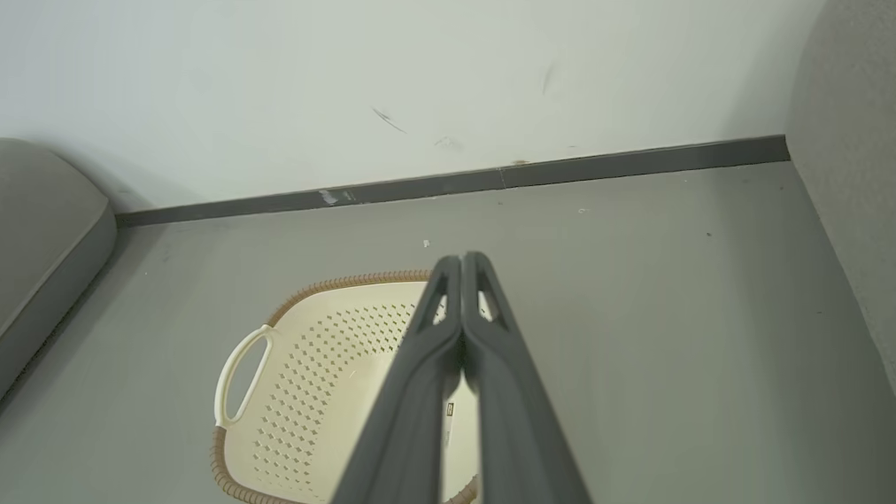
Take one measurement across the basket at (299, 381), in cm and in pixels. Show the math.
Physical span: about 22.9 cm
Edges: (246, 503), (345, 278)
Span in pixels = sqrt((345 - 246)^2 + (503 - 278)^2) = 246 px
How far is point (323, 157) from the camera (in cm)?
75.6
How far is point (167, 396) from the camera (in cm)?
66.6
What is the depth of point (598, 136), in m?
0.613
